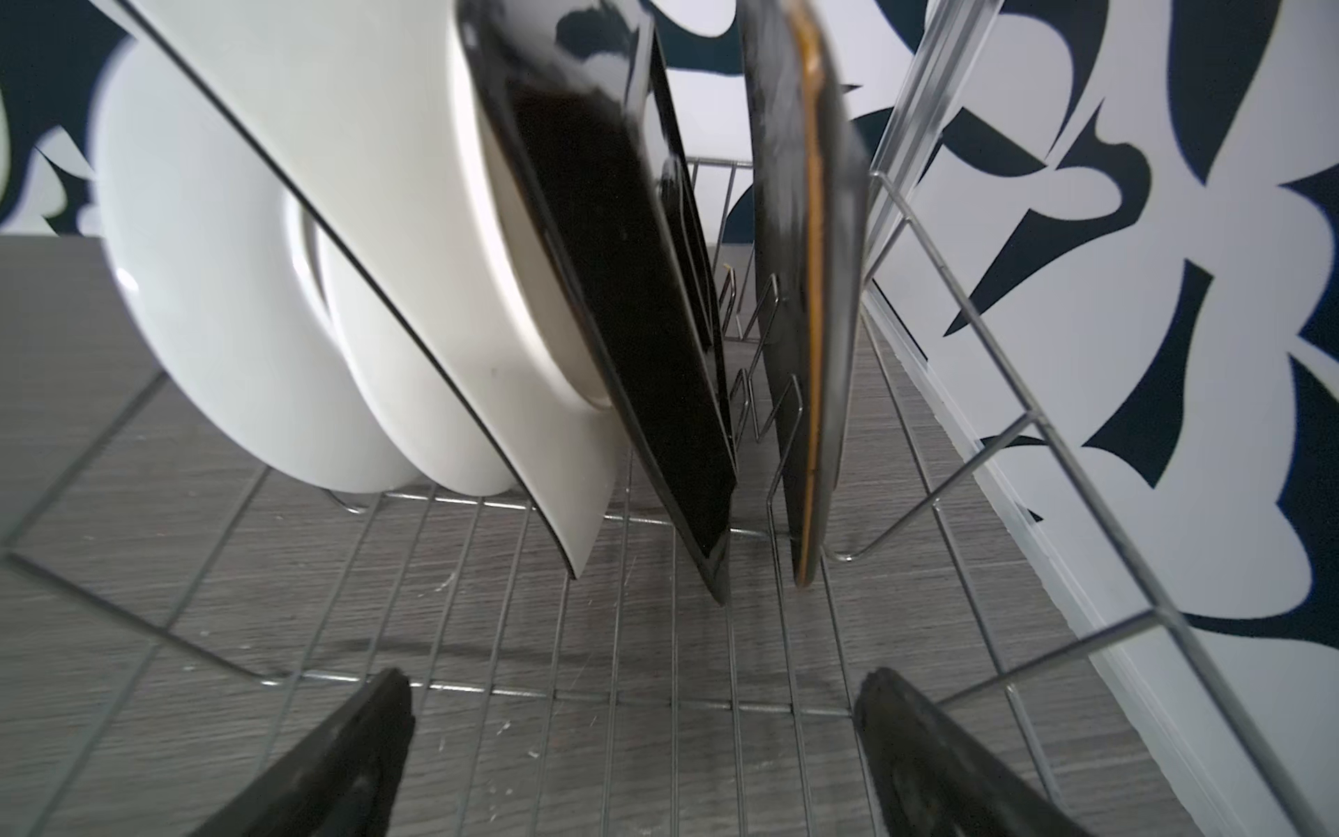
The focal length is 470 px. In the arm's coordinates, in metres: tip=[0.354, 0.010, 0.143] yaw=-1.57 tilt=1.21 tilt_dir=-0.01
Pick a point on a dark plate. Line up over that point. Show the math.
Dark plate: pixel (811, 164)
Going straight down, the gripper lands at: (623, 789)
Offset right in the image ≈ 0.032 m
Offset up in the image ≈ 0.069 m
Image right, in the arm's axes = (cos(yaw), sin(yaw)) = (cos(-1.57), sin(-1.57)) = (0.001, -1.000)
Image up, in the arm's axes = (-sin(yaw), cos(yaw)) = (1.000, 0.001)
Move = offset right · image right + offset up · image up = 0.032 · (0.001, -1.000) + 0.069 · (1.000, 0.001) = (0.069, -0.032) m
New position = tip + move = (0.354, 0.010) + (0.069, -0.032) = (0.423, -0.022) m
Length of the move = √(0.069² + (-0.032)²) = 0.076 m
Lined up before the move (within 0.02 m)? 0.076 ≥ 0.02, so no
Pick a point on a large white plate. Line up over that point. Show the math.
Large white plate: pixel (234, 333)
Going straight down, the gripper lands at: (623, 789)
Offset right in the image ≈ -0.131 m
Offset up in the image ≈ 0.100 m
Image right, in the arm's axes = (cos(yaw), sin(yaw)) = (cos(-1.57), sin(-1.57)) = (0.001, -1.000)
Image up, in the arm's axes = (-sin(yaw), cos(yaw)) = (1.000, 0.001)
Move = offset right · image right + offset up · image up = -0.131 · (0.001, -1.000) + 0.100 · (1.000, 0.001) = (0.100, 0.131) m
New position = tip + move = (0.354, 0.010) + (0.100, 0.131) = (0.454, 0.141) m
Length of the move = √(0.100² + 0.131²) = 0.165 m
Lined up before the move (within 0.02 m)? 0.165 ≥ 0.02, so no
